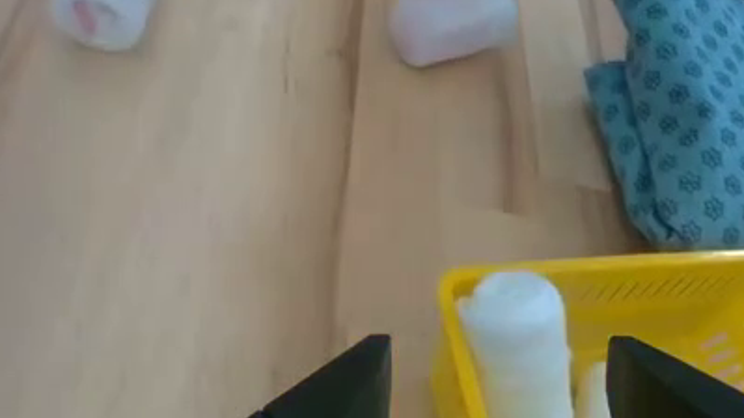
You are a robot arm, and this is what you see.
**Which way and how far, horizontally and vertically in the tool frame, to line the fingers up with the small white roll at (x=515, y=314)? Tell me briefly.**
It's 7 mm right and 22 mm down.

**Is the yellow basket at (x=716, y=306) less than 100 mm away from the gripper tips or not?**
No.

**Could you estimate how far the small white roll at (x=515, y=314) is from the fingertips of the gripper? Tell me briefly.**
My estimate: 66 mm.

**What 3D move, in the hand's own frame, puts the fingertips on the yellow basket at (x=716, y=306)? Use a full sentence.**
It's 99 mm right, 53 mm down and 132 mm forward in the gripper's frame.

